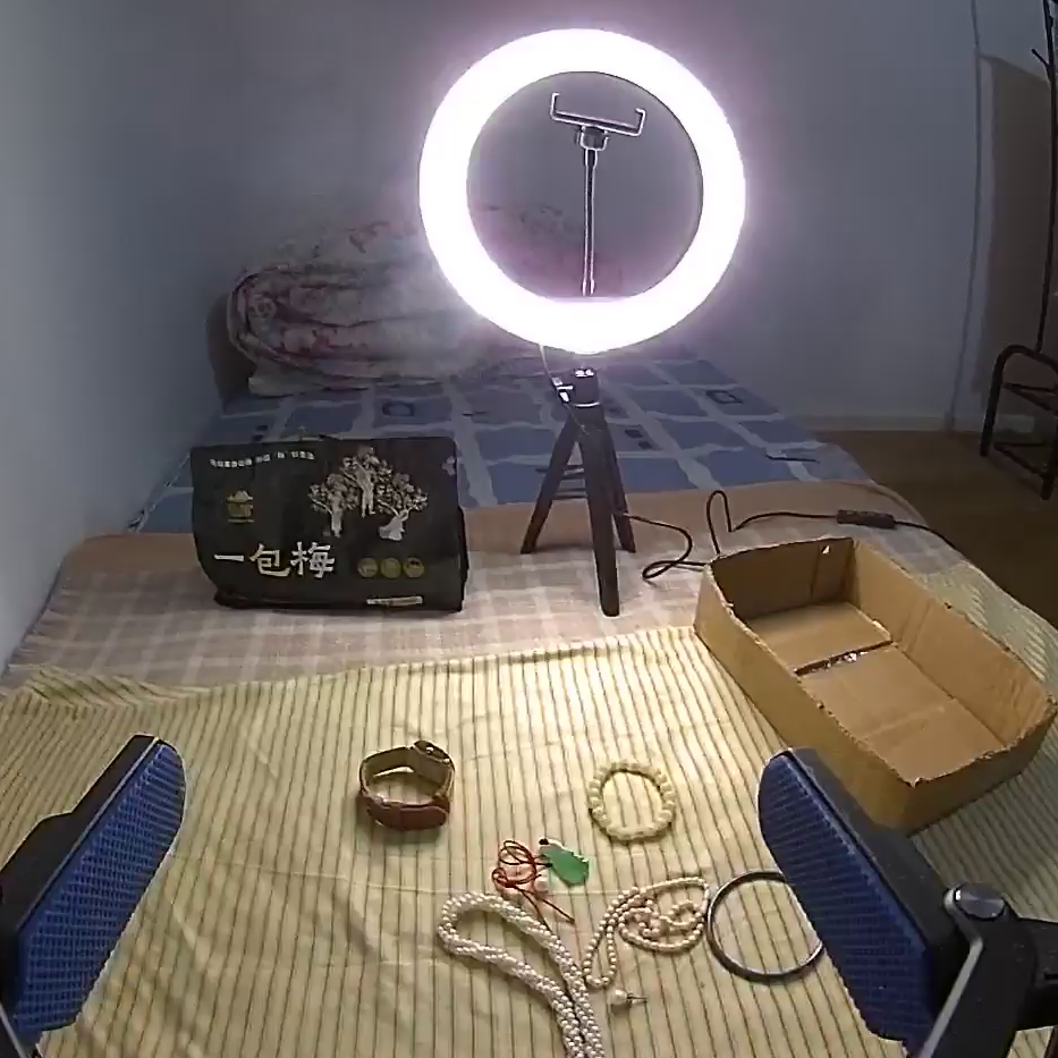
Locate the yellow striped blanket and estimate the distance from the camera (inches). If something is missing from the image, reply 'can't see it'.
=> column 259, row 1037, 10.6in
